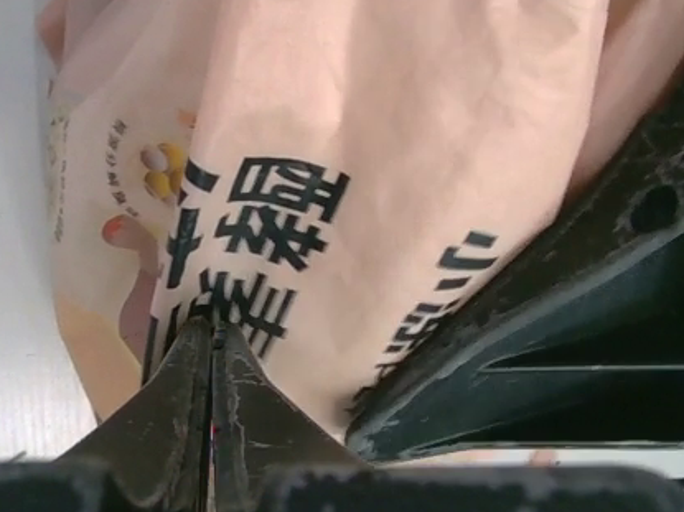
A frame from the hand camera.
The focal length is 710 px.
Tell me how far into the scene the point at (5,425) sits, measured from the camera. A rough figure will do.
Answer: 28 centimeters, roughly.
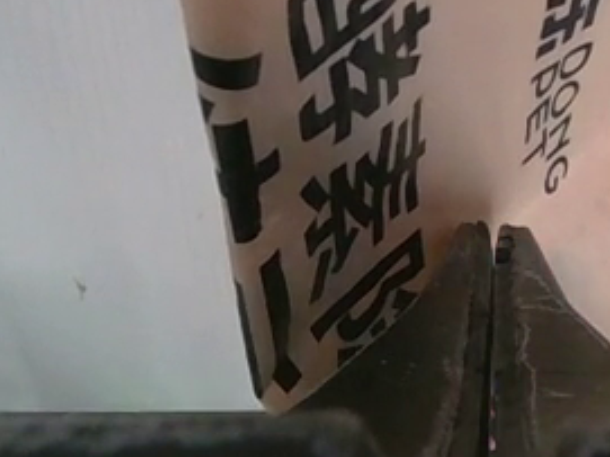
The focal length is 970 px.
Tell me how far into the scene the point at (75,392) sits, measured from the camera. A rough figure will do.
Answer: 36 centimeters, roughly.
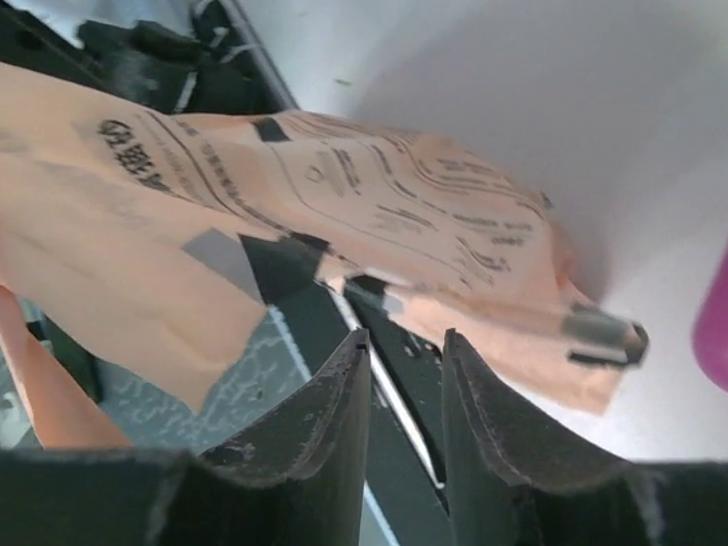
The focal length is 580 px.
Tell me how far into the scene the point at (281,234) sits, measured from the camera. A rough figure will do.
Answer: 22 centimeters, roughly.
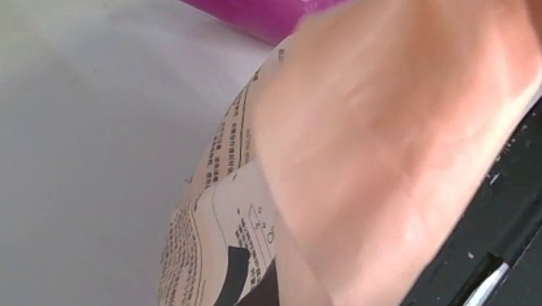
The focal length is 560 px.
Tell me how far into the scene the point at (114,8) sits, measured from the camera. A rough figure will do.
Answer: 41 centimeters, roughly.
